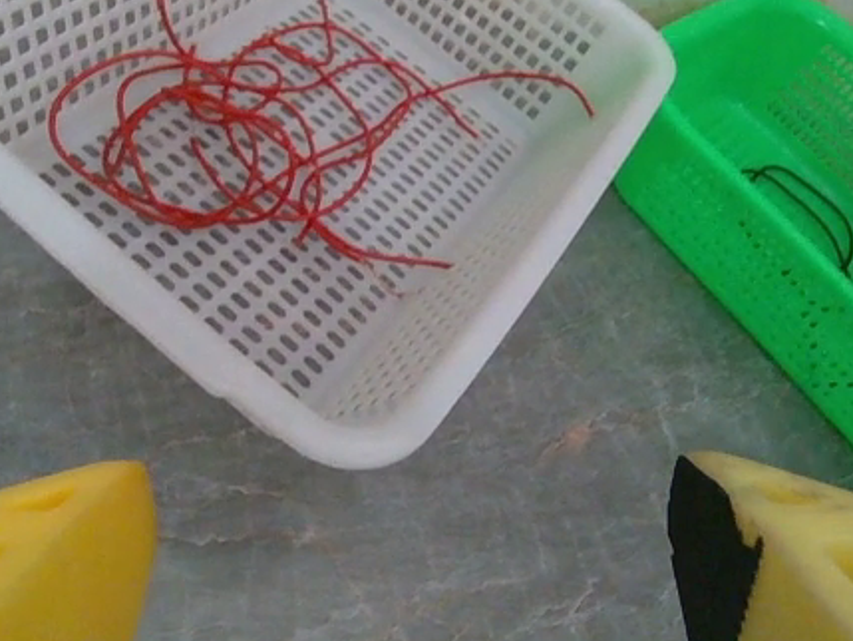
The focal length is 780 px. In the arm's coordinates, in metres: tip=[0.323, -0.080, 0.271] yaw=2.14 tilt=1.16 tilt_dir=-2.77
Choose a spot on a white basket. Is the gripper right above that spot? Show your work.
White basket: at (342, 355)
Going straight down, the gripper lands: below the picture
Gap right in the picture ≈ 0.070 m
Gap up in the picture ≈ 0.151 m
Picture right, in the arm's axes = (cos(yaw), sin(yaw)) = (cos(2.14), sin(2.14)) = (-0.539, 0.842)
Picture up, in the arm's axes = (-sin(yaw), cos(yaw)) = (-0.842, -0.539)
Move = gap right × picture right + gap up × picture up = 0.070 × (-0.539, 0.842) + 0.151 × (-0.842, -0.539) = (-0.165, -0.022) m
Target = tip + move = (0.323, -0.080) + (-0.165, -0.022) = (0.158, -0.102) m
Distance to move = √((-0.165)² + (-0.022)²) = 0.166 m
Lined up (within 0.02 m)? 0.166 ≥ 0.02, so no
